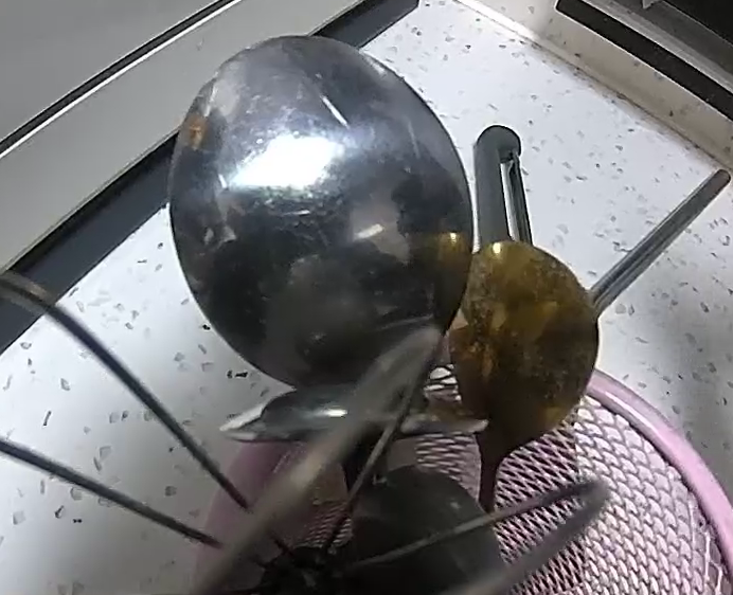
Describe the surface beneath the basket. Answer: It is a white countertop with grey speckles.
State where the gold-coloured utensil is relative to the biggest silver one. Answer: To the right of it
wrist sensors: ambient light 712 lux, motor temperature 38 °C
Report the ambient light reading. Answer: The ambient light reading is 712 lux.
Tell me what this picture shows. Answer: Several metal kitchen utensils, including a big shiny rounded one and a smaller gold-coloured one, stand in a pink mesh basket on a speckled white counter.
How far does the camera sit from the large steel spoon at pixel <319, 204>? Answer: It's 97mm away.
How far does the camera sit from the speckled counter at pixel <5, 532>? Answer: About 181mm.
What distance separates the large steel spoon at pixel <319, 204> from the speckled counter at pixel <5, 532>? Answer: My estimate is 139mm.
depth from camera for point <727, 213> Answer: The camera is 332mm from point <727, 213>.
